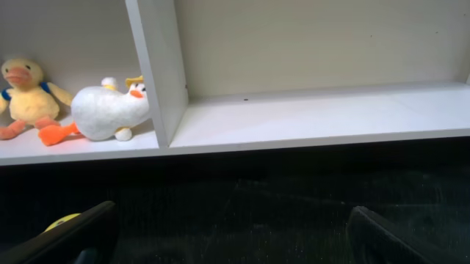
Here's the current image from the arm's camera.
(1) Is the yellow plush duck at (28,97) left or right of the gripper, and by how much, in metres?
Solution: Left 0.332 m
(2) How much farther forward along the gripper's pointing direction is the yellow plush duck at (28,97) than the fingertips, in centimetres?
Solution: Roughly 28.2 cm
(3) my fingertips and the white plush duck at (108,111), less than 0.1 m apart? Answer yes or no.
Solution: No
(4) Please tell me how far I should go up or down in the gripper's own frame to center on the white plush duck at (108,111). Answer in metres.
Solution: Down 0.048 m
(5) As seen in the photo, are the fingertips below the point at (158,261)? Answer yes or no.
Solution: No
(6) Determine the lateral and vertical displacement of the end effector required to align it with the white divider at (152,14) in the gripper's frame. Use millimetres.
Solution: Left 102 mm / up 65 mm
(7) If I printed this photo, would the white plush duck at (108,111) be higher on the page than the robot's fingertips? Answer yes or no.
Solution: Yes
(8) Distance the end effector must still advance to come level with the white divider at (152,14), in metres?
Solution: Roughly 0.246 m
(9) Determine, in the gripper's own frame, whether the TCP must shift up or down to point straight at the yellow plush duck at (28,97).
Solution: Down
